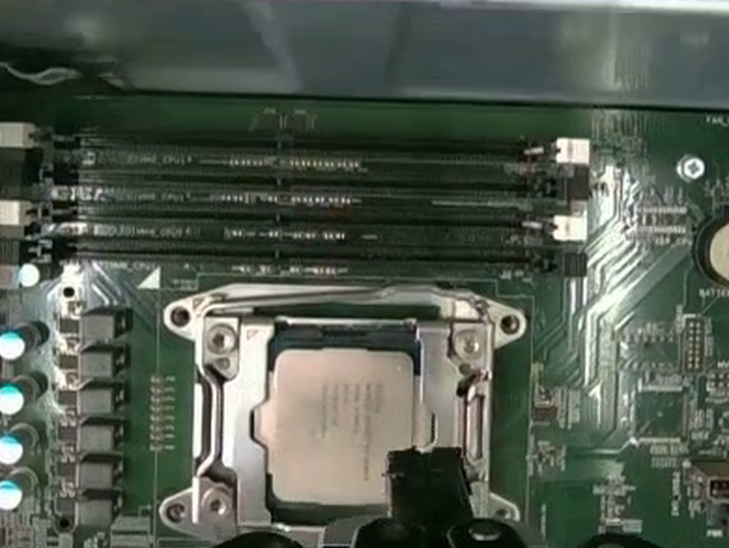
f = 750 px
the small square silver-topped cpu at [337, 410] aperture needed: 4cm
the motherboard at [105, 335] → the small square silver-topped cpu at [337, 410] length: 7cm
